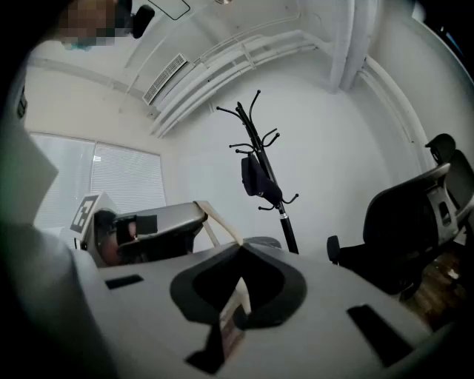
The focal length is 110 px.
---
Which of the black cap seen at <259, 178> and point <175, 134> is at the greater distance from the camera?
Point <175, 134>

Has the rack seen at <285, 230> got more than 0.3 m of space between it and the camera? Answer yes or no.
Yes

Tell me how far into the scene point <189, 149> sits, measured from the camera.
1.82 m

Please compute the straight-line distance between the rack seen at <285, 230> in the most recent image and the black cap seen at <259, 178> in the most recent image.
0.31 m

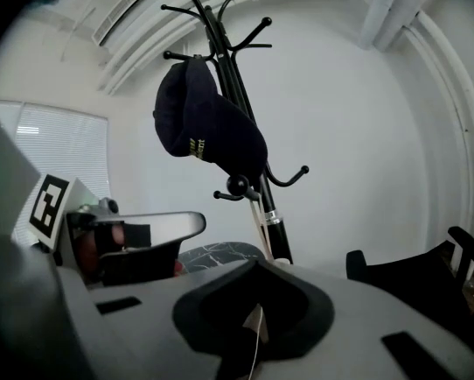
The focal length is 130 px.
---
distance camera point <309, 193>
0.75 m

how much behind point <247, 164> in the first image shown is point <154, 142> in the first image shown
1.19 m

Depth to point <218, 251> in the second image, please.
0.75 m

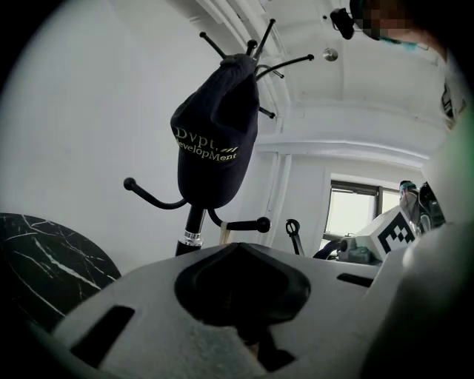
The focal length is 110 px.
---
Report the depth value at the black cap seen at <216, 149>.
0.12 m

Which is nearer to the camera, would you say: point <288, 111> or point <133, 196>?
Point <133, 196>

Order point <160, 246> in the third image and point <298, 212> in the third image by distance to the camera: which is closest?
Point <160, 246> in the third image

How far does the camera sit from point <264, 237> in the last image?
1.42 m

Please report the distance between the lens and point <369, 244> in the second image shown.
0.63 m

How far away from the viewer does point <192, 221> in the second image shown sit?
0.13 m

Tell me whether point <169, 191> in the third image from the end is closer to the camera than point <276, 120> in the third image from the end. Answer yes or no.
No

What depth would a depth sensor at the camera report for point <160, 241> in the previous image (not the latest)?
0.10 m

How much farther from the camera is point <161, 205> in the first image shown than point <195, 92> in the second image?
1.39 m

